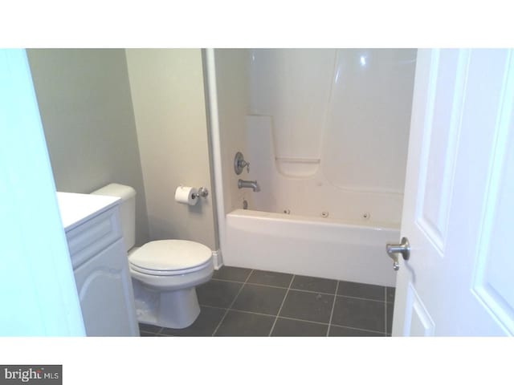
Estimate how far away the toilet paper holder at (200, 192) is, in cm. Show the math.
Edges: (191, 193), (208, 192)
Actual size: about 11.2 cm
Size in the image = sqrt((208 - 191)^2 + (193 - 192)^2) = 17 px
Focal length: about 380 px
Depth = focal length * actual size / size in the image = 380 * 11.2 / 17 = 250.4 cm
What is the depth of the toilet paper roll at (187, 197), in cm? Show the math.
Edges: (174, 197), (198, 197)
Actual size: about 15.1 cm
Size in the image = 198 - 174 = 24 px
Depth = focal length * actual size / size in the image = 380 * 15.1 / 24 = 239.1 cm
